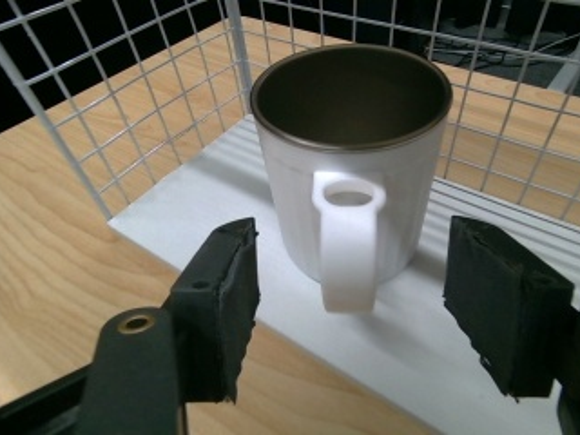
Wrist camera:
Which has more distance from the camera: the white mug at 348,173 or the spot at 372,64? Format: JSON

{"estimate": "spot at 372,64"}

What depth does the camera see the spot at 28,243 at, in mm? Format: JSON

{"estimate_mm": 295}

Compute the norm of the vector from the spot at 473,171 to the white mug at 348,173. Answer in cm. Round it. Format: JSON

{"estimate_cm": 19}

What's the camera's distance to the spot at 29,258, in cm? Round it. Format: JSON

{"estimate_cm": 29}

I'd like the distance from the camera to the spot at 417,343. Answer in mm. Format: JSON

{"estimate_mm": 193}

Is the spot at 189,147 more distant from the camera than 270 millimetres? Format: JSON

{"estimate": true}

